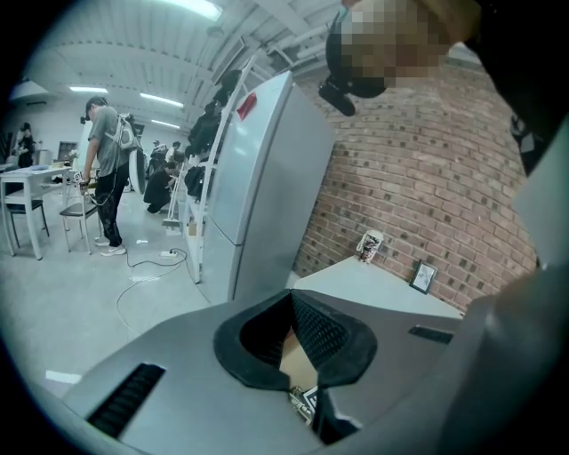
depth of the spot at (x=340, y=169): 85.7 cm
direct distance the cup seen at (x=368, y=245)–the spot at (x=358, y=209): 25.2 cm
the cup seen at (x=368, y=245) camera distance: 62.9 cm
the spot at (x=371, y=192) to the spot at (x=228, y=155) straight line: 86.2 cm
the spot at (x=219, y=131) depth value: 73.7 cm
